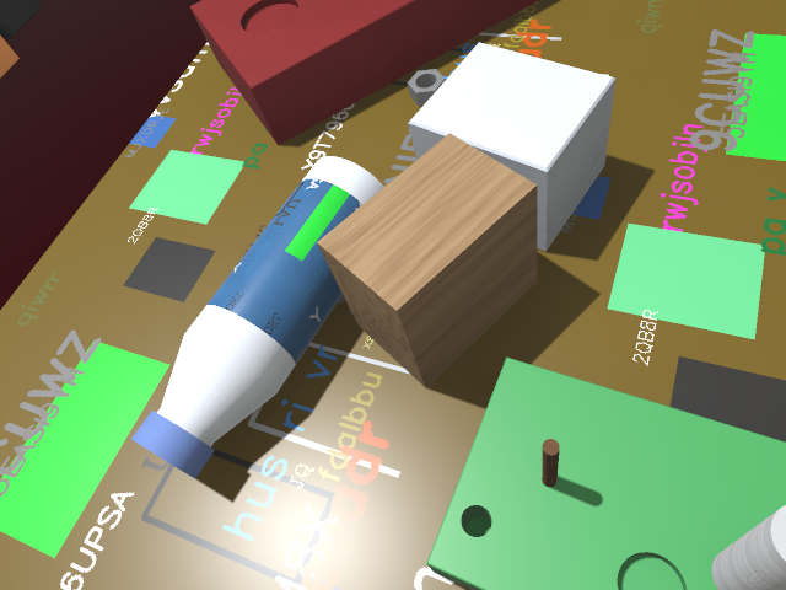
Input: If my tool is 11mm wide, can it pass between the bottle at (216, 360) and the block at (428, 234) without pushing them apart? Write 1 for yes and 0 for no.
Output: 0
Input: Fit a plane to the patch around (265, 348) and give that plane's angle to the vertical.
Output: about 34 degrees
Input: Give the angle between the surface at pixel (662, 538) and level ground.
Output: about 0 degrees
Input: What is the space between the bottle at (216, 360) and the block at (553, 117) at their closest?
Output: about 23mm
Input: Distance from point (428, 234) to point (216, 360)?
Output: about 97mm
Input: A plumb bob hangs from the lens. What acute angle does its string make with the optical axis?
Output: about 34 degrees
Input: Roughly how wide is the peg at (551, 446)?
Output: about 5mm
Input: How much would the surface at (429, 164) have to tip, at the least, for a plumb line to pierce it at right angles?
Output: about 0 degrees
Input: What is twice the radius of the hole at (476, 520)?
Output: about 11mm
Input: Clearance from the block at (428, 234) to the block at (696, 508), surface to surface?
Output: about 23mm
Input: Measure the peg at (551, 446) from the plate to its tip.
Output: about 36mm
